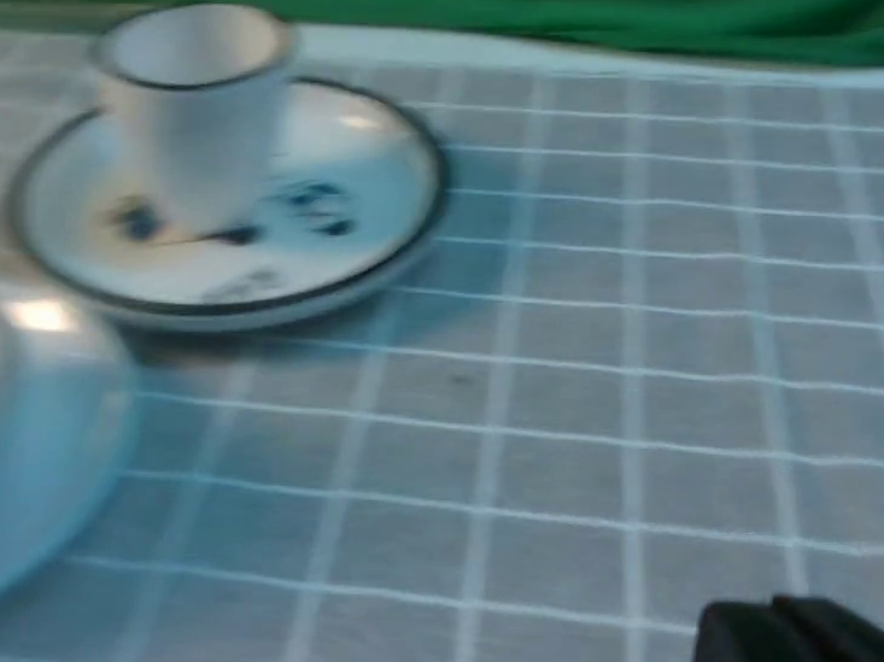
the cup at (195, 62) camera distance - 449 mm
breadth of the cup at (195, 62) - 70 mm
